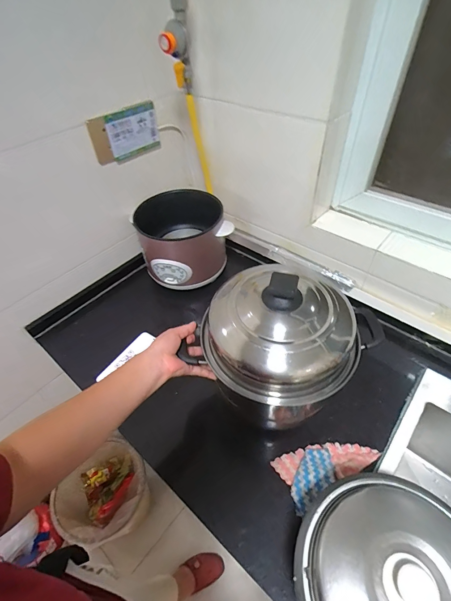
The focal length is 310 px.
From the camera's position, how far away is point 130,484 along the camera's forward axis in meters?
1.042

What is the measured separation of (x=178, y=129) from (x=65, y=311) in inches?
22.34

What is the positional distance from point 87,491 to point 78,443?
854 mm

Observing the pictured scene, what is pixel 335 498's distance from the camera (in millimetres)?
419

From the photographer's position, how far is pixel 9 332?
0.771 meters

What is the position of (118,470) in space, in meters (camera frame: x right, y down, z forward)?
(-0.379, 0.601, 1.099)

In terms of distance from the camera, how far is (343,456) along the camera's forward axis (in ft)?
1.815

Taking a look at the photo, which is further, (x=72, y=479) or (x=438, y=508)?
(x=72, y=479)

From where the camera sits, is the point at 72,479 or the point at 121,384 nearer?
the point at 121,384

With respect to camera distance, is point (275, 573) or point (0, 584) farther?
point (275, 573)

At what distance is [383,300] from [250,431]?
428 millimetres

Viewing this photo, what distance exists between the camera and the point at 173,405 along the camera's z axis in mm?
773

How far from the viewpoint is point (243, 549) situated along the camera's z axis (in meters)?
0.481

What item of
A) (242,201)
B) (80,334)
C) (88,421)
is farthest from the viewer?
(242,201)

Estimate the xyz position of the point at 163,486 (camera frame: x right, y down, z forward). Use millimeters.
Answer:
(-231, 688, 1146)

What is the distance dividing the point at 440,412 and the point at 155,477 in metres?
0.967

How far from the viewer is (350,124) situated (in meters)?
0.650

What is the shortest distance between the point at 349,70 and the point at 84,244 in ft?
2.308

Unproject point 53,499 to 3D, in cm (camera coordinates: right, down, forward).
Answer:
(-53.2, 61.5, 95.9)

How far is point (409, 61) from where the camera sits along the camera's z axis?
542mm

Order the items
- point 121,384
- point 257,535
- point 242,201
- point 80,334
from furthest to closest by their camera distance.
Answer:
1. point 242,201
2. point 80,334
3. point 257,535
4. point 121,384

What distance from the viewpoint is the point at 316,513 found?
16.24 inches

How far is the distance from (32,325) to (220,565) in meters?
0.963
